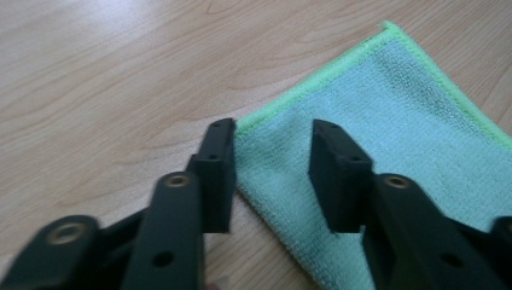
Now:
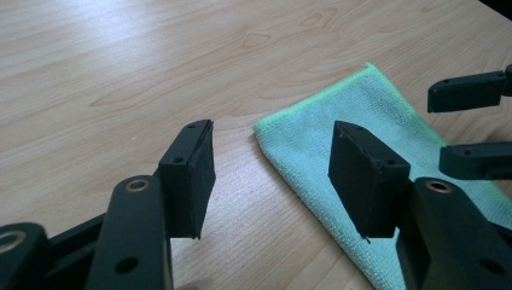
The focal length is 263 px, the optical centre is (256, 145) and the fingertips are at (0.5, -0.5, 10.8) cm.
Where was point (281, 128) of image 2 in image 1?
[254, 139]
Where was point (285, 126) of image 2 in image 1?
[260, 136]
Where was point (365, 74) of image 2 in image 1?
[382, 40]
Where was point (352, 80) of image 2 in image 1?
[362, 51]
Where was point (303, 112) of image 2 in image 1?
[288, 111]
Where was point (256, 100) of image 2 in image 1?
[224, 93]
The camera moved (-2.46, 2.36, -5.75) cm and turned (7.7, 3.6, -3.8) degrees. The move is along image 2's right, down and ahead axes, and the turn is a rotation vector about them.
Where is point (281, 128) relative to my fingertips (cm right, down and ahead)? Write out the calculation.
Same point in image 1: (254, 139)
Lens distortion: small
Without the rotation = (254, 139) rotated by (-7.7, -3.6, 3.8) degrees = (237, 174)
Shift in y = 174 - 128 = 46 px
Pixels from centre = 174 - 145 = 29 px
Depth = (focal length × move down - pixels from centre × move ahead) / shift = (263 × 2.36 - 29 × (-5.75)) / 46 = (620.68 - (-166.75)) / 46 = 787.43 / 46 = 17.1 cm
Right of the camera = (x - centre x) × depth / focal length = (281 - 256) × 17.1 / 263 = 1.6 cm
Down from the camera = (y - centre y) × depth / focal length = (128 - 145) × 17.1 / 263 = -1.1 cm
From the fingertips = (right, down, depth) - fingertips = (1.6, -1.1, 17.1) - (0.5, -0.5, 10.8) = (1.1, -0.6, 6.3) cm
Would closing now pinch that exact spot? no
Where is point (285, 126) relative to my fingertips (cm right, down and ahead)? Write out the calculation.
Same point in image 1: (260, 136)
Lens distortion: small
Without the rotation = (260, 136) rotated by (-7.7, -3.6, 3.8) degrees = (243, 171)
Shift in y = 171 - 126 = 45 px
Pixels from centre = 171 - 145 = 26 px
Depth = (focal length × move down - pixels from centre × move ahead) / shift = (263 × 2.36 - 26 × (-5.75)) / 45 = (620.68 - (-149.5)) / 45 = 770.18 / 45 = 17.1 cm
Right of the camera = (x - centre x) × depth / focal length = (285 - 256) × 17.1 / 263 = 1.9 cm
Down from the camera = (y - centre y) × depth / focal length = (126 - 145) × 17.1 / 263 = -1.2 cm
From the fingertips = (right, down, depth) - fingertips = (1.9, -1.2, 17.1) - (0.5, -0.5, 10.8) = (1.4, -0.7, 6.3) cm
Would closing now pinch that exact spot? no
